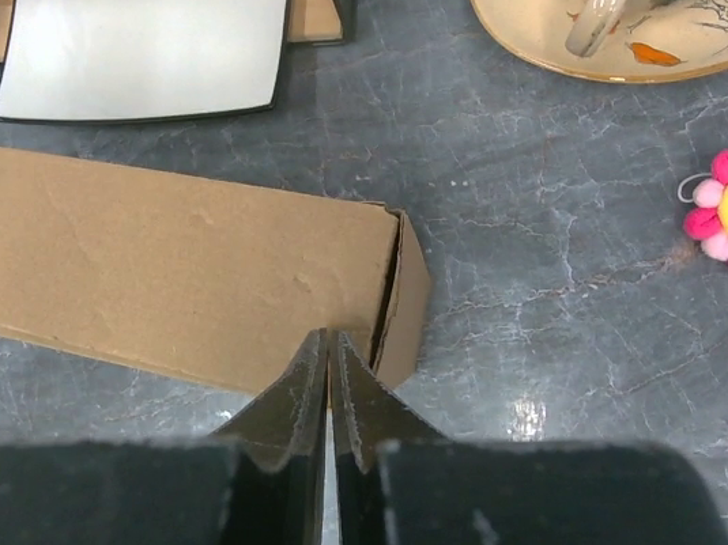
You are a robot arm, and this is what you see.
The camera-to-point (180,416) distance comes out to 350 mm.
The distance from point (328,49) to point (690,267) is 261 mm.
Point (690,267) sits 308 mm from the camera.
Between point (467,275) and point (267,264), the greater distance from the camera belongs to point (467,275).
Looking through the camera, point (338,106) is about 355 mm away.
